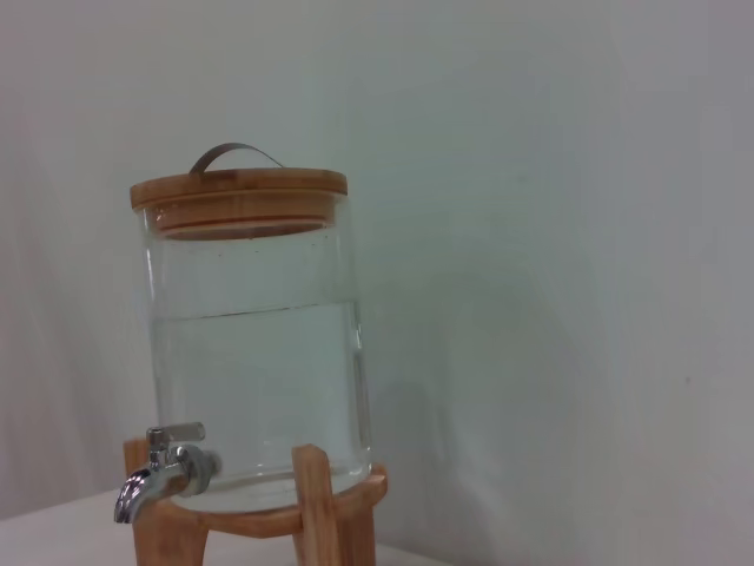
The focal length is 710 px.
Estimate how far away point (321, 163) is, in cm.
67.3
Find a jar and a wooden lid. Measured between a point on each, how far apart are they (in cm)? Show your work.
Jar: pixel (253, 355), depth ≈ 45.7 cm
Wooden lid: pixel (238, 195), depth ≈ 44.6 cm
Difference in the image plane ≈ 10.2 cm
Depth difference = 45.7 - 44.6 = 1.1 cm
Distance = √(difference in the image plane² + depth difference²) = √(10.2² + 1.1²) = 10.3 cm
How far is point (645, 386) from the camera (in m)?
0.482
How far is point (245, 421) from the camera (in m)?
0.459
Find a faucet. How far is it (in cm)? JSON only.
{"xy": [159, 475], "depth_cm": 45.2}
